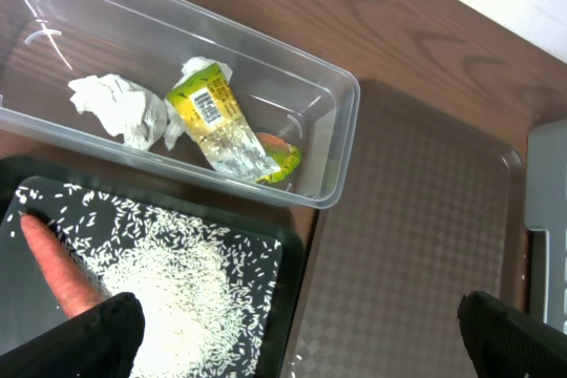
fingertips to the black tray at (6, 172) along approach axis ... 0.197 m.
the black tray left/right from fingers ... Left: 0.254 m.
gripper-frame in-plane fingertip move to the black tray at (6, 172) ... Left: 0.254 m, down: 0.043 m.
